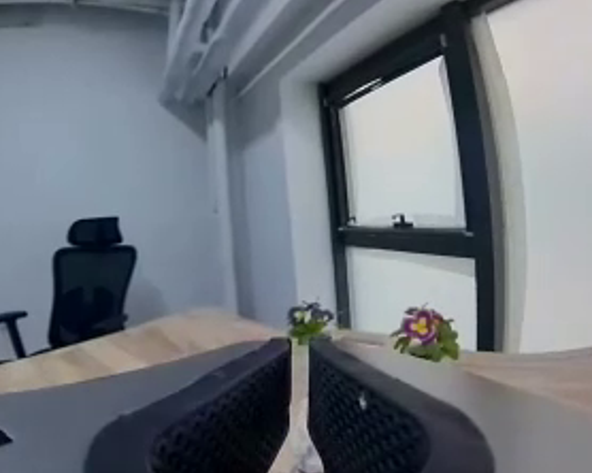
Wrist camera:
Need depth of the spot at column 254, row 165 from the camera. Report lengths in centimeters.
Depth: 205.8 centimeters.

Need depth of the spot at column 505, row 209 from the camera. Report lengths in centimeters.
Depth: 100.2 centimeters.

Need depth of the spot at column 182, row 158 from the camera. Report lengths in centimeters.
Depth: 239.3 centimeters.

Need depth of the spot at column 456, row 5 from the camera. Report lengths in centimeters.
Depth: 90.6 centimeters.

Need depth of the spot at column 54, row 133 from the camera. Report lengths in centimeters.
Depth: 192.4 centimeters.

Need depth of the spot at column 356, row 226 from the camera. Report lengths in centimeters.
Depth: 172.4 centimeters.

